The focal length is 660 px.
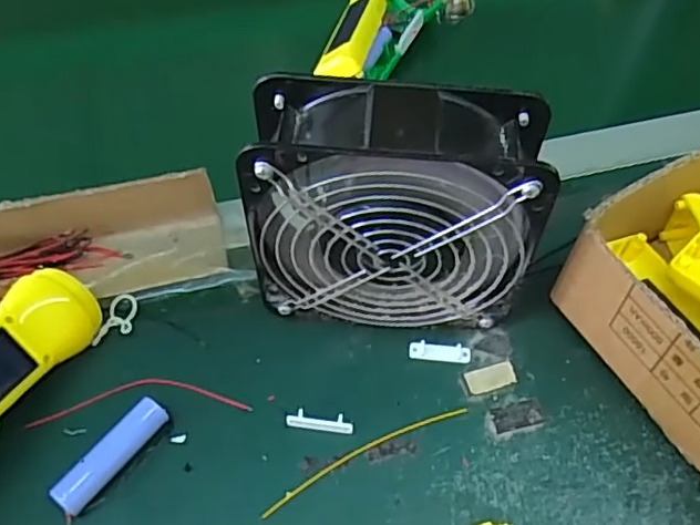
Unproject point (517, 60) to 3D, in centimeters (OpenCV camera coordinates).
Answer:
(28.7, -34.5, 111.1)

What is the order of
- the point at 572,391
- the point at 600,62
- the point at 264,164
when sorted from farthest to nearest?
the point at 600,62, the point at 572,391, the point at 264,164

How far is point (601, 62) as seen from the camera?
3.547ft

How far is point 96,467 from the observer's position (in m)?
0.354

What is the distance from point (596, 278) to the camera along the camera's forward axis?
14.20 inches

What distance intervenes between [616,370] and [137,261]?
0.308 metres

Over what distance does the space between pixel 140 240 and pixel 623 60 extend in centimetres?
92.3

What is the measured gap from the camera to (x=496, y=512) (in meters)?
0.350

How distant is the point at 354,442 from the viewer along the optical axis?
37.3cm

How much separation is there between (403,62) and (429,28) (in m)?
0.071

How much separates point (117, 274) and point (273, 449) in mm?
156

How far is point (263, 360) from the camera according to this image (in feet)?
1.324

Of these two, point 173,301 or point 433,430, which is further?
point 173,301

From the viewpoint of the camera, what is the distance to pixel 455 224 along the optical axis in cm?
32.1

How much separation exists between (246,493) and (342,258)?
0.136 metres

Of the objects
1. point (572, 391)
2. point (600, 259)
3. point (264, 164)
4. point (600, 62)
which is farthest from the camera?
point (600, 62)

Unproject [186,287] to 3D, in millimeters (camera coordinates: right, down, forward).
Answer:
(-105, 16, 433)

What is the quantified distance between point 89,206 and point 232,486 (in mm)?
193

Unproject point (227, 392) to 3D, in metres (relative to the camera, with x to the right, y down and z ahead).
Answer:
(-0.071, 0.076, 0.391)

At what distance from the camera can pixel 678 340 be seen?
0.318m

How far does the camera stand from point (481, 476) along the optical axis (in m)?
0.361

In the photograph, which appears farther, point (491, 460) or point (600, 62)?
point (600, 62)
